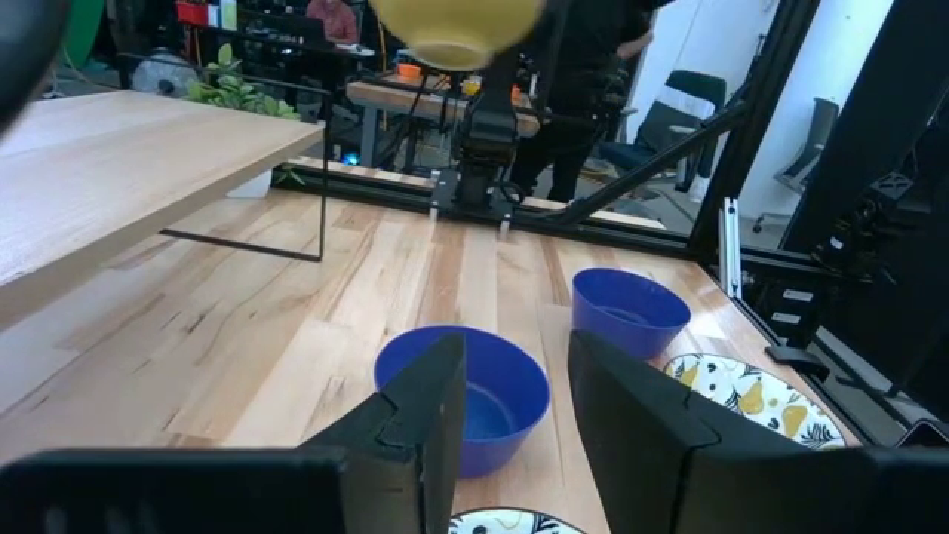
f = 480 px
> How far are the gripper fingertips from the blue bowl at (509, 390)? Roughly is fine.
27 centimeters
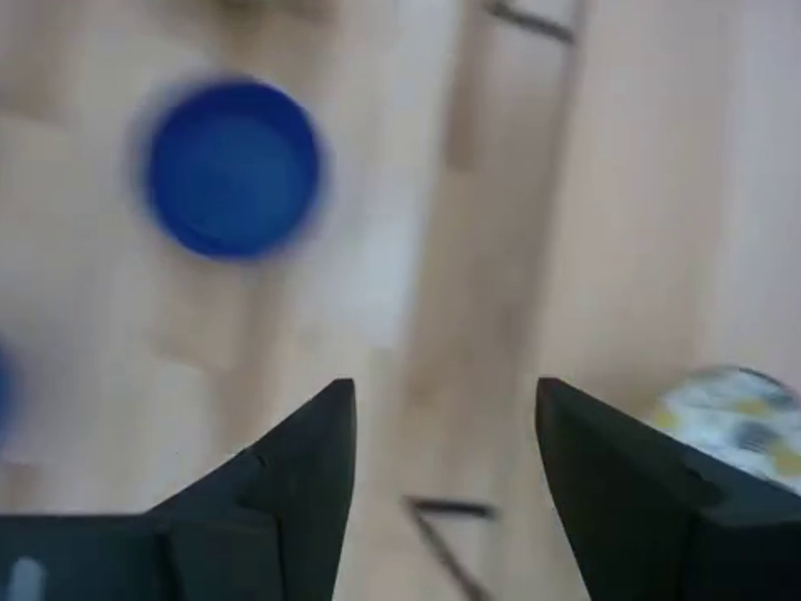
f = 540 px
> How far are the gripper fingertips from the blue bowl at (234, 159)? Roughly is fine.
32 centimeters
